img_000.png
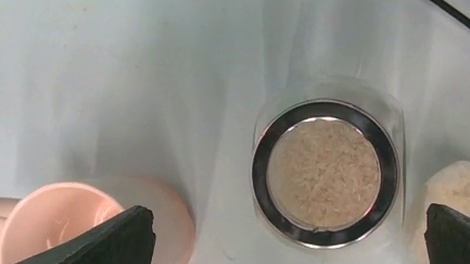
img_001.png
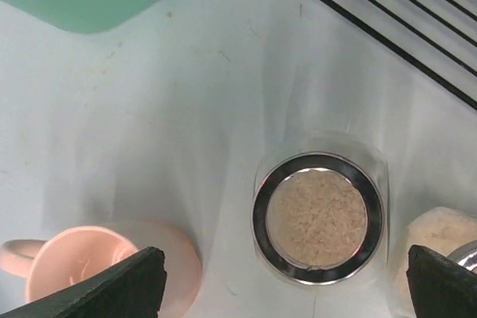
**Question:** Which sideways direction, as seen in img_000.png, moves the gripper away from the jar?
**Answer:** left

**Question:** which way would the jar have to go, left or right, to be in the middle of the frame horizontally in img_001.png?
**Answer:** left

